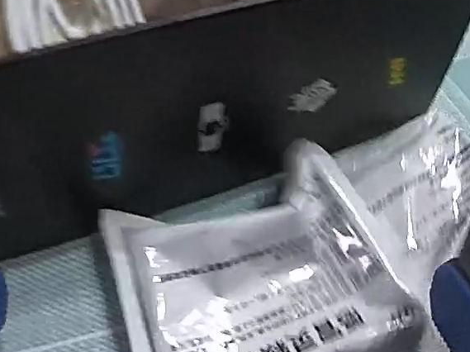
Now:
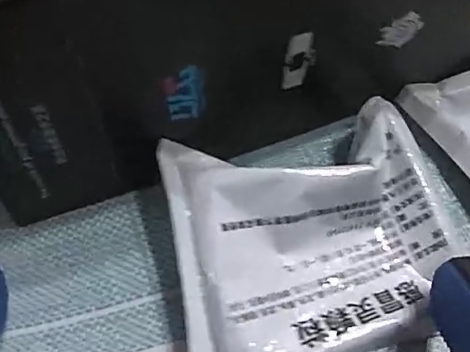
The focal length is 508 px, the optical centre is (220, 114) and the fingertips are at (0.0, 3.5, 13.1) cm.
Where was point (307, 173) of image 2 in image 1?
[234, 222]
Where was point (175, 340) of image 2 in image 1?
out of view
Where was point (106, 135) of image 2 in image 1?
[41, 192]
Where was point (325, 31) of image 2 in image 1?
[240, 99]
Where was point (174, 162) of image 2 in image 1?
[116, 227]
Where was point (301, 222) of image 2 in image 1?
[233, 267]
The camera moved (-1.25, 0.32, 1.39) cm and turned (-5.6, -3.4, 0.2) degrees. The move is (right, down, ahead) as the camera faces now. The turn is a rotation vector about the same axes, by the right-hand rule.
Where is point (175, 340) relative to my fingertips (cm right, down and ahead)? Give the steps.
Same point in image 1: out of view, so can't triangulate
Depth ≈ 11.4 cm
Right of the camera ≈ -1.1 cm
Down from the camera ≈ 5.5 cm
From the fingertips = (right, down, depth) − fingertips = (-1.1, 5.5, 11.4) − (0.0, 3.5, 13.1) = (-1.1, 2.0, -1.7) cm
Between the fingers? maybe
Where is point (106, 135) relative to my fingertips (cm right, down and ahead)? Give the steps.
Same point in image 1: (41, 192)
Lens distortion: too large to triangulate
Depth ≈ 11.5 cm
Right of the camera = (x − centre x) × depth ÷ focal length = (106 − 220) × 11.5 ÷ 508 = -2.6 cm
Down from the camera = (y − centre y) × depth ÷ focal length = (135 − 114) × 11.5 ÷ 508 = 0.5 cm
From the fingertips = (right, down, depth) − fingertips = (-2.6, 0.5, 11.5) − (0.0, 3.5, 13.1) = (-2.6, -3.0, -1.6) cm
Between the fingers? no
